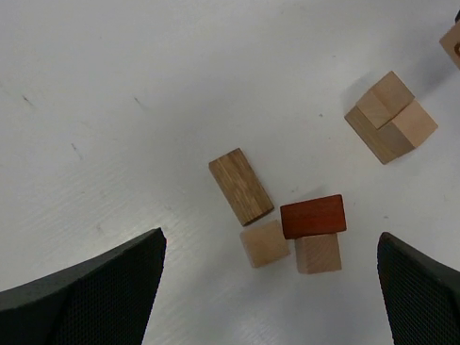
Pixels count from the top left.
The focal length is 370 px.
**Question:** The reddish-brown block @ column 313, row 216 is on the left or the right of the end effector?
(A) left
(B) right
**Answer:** B

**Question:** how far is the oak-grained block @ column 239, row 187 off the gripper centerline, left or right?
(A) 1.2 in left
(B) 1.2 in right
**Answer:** A

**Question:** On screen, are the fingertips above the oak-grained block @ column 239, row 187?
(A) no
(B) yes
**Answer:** A

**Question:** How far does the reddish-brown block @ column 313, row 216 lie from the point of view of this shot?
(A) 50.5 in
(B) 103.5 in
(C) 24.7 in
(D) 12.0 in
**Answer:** D

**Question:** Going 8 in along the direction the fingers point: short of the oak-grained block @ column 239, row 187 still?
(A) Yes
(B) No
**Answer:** B

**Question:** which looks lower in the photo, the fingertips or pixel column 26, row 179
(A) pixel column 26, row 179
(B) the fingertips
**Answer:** B

